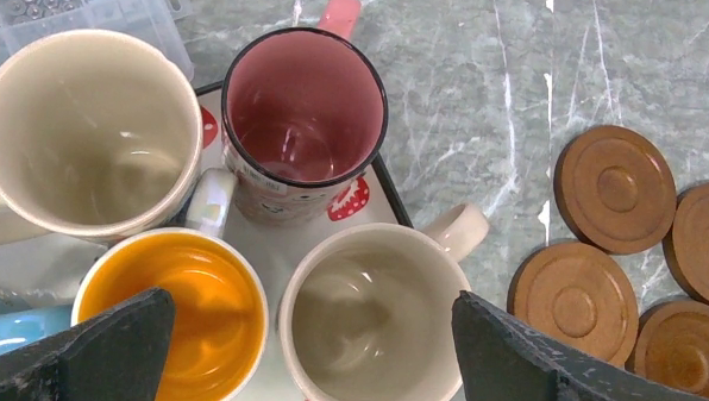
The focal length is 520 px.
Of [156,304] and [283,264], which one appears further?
[283,264]

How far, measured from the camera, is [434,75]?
43.1cm

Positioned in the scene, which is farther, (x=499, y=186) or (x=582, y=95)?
(x=582, y=95)

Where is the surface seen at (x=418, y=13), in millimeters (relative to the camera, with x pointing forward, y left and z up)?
(441, -52, 154)

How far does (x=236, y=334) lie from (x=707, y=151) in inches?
17.48

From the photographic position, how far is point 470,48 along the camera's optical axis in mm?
445

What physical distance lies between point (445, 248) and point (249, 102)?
149 mm

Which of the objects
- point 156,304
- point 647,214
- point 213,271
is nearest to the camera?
point 156,304

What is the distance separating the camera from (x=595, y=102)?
46.3 centimetres

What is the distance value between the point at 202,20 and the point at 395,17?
6.09 inches

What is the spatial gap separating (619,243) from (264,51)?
32.2cm

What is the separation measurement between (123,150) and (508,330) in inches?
11.82

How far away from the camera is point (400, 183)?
0.401 metres

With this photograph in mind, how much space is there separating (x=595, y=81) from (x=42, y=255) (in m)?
0.462

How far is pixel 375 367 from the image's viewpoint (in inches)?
12.88

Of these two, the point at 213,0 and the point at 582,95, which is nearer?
the point at 213,0

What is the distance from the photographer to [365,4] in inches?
16.97

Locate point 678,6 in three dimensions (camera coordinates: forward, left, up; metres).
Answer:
(0.511, -0.306, 0.183)

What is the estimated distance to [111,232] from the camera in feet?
0.692

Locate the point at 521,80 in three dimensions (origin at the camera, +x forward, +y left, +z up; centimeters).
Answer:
(45.0, -14.1, 10.1)

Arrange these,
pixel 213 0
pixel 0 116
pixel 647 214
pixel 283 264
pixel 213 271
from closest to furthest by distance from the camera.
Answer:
1. pixel 0 116
2. pixel 213 271
3. pixel 283 264
4. pixel 213 0
5. pixel 647 214

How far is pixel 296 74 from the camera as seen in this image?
0.311m

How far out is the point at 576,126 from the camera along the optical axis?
0.452 meters
